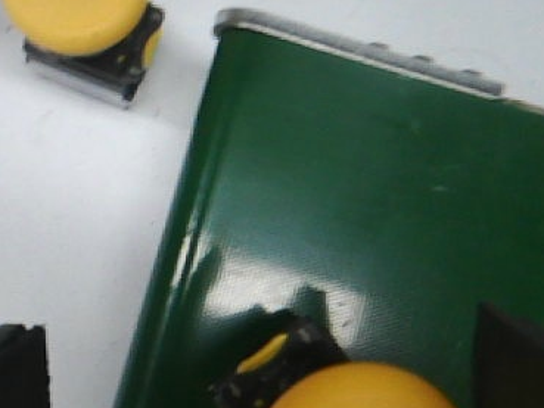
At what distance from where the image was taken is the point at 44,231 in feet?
0.824

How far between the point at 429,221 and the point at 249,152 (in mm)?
52

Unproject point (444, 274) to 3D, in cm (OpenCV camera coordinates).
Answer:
(4.7, 1.9, 19.6)

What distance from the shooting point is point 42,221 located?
0.251 metres

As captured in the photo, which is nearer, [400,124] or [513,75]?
[400,124]

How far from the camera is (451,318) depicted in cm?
19.6

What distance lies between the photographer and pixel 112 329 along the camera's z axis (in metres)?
0.252

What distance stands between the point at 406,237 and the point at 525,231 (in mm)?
34

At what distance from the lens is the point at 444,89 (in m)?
0.199

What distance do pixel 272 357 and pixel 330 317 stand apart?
0.027 meters

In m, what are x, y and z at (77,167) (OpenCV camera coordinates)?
(-0.069, -0.013, 0.255)

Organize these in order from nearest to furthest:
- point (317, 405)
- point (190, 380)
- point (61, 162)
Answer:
point (317, 405) → point (190, 380) → point (61, 162)

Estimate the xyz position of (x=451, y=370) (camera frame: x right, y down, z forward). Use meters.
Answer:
(0.048, 0.045, 0.195)

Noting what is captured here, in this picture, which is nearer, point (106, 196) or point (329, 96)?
point (329, 96)

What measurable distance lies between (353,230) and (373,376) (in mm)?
77

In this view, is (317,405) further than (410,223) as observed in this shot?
No

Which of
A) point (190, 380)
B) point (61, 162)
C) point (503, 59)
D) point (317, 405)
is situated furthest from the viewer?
point (503, 59)

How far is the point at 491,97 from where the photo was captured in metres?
0.201

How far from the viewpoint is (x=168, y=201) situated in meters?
0.258

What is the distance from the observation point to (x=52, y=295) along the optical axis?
0.250m

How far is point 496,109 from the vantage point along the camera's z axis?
0.201 metres

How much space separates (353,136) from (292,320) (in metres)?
0.052

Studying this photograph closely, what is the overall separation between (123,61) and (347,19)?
0.094 m
